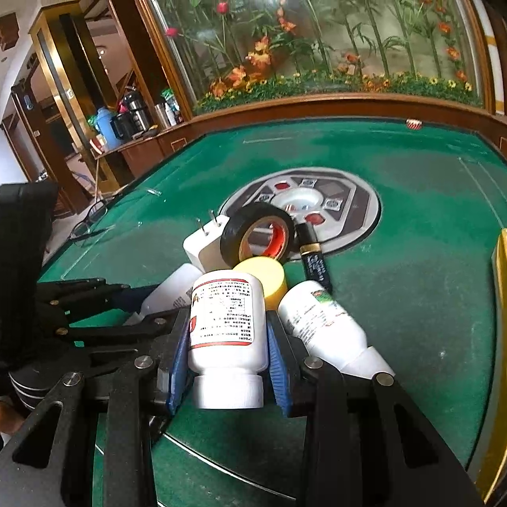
If a fog effect that thickens with distance were added to this image, which of the white tube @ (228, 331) or the black tape roll would look more washed out?
a) the black tape roll b) the white tube
a) the black tape roll
If the two were slid sideways, each keeping its distance from the camera, until they overlapped in the picture, which of the black tape roll or the white tube would be on top?
a) the black tape roll b) the white tube
b) the white tube
